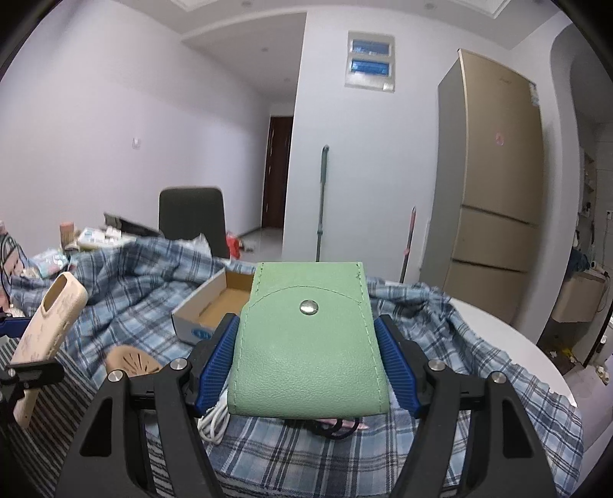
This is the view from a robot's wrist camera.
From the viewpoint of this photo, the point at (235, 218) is 344 cm away.
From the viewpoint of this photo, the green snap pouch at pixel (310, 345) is 10 cm away.
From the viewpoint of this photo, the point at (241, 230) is 371 cm away.
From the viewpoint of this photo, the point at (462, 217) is 87 cm away.
